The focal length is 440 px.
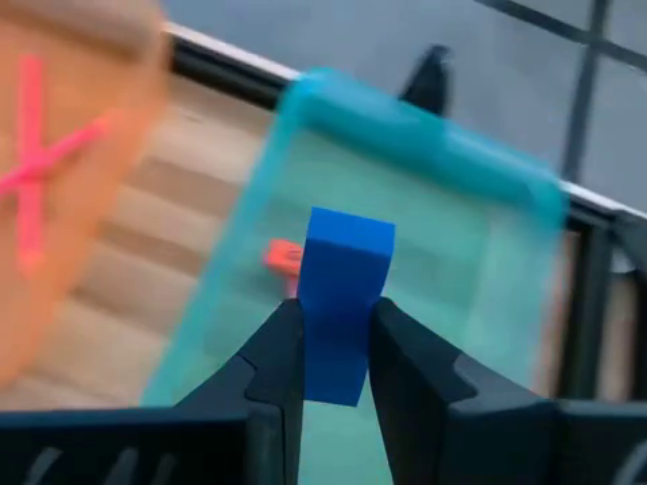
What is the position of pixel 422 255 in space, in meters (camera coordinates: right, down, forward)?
(0.072, 0.009, 0.325)

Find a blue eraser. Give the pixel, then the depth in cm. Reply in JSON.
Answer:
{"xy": [340, 297], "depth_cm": 10.0}

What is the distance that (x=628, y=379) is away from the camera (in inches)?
12.75

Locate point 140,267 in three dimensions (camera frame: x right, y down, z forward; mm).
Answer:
(-122, 17, 284)

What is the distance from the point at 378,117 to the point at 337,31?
4.304 feet

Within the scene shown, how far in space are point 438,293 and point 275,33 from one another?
133.0 cm

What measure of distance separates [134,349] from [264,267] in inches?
3.90

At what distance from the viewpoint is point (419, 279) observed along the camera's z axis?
1.049 feet

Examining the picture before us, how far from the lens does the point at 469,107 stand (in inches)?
57.37

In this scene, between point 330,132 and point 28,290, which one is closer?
point 28,290

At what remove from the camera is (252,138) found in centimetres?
32.8

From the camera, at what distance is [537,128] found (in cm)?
147.9

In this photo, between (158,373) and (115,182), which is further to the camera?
(115,182)

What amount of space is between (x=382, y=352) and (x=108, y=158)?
11.10 inches

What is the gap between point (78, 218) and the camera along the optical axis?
0.935ft

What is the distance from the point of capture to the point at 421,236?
1.080 feet

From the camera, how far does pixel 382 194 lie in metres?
0.332

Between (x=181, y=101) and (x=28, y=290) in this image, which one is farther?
(x=181, y=101)
